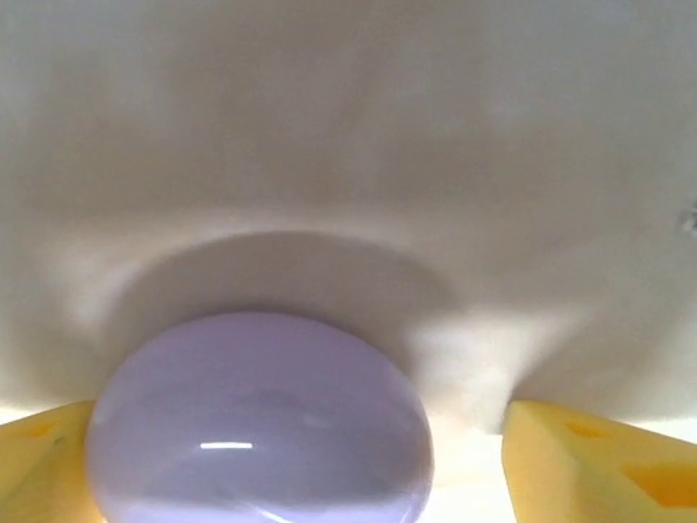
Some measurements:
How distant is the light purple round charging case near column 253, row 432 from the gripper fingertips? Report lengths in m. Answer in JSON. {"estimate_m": 0.022}
